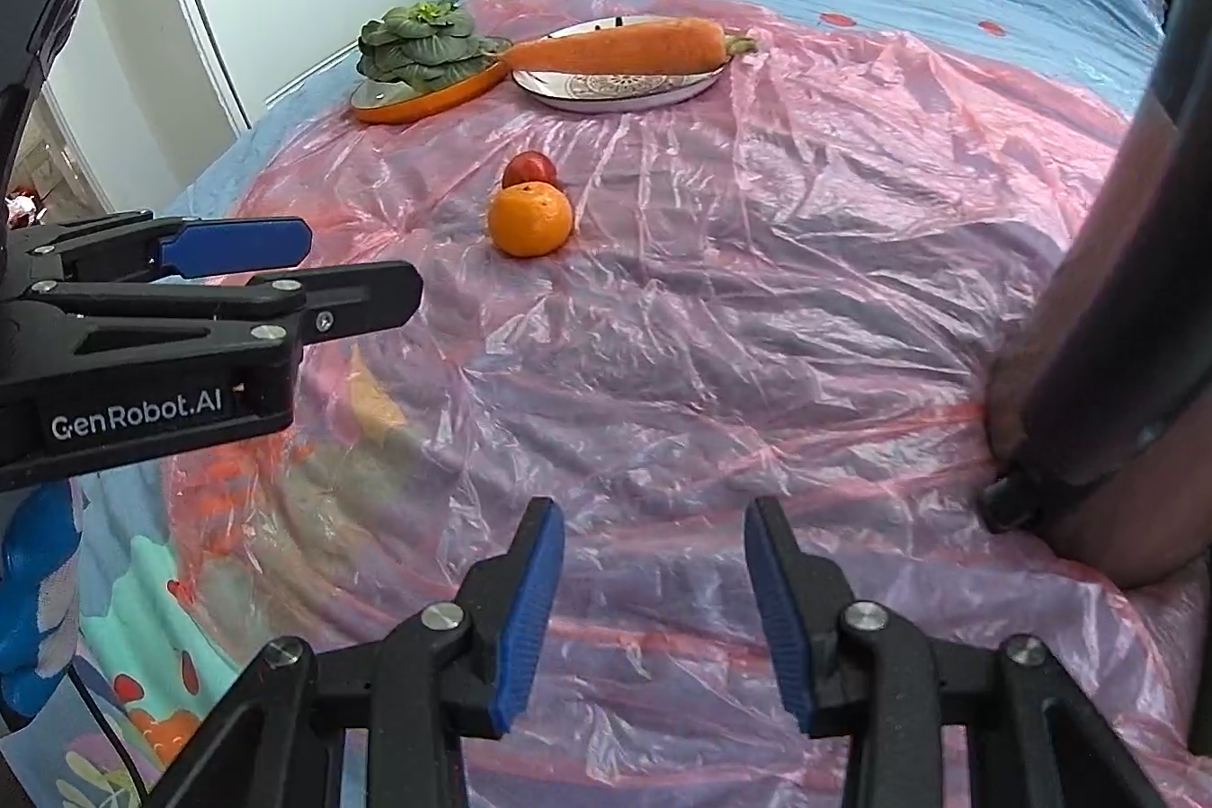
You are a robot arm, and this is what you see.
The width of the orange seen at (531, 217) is 4.7 cm.
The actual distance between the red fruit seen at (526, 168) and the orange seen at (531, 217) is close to 5.1 cm.
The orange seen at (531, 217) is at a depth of 27.6 cm.
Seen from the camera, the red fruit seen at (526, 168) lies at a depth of 30.6 cm.
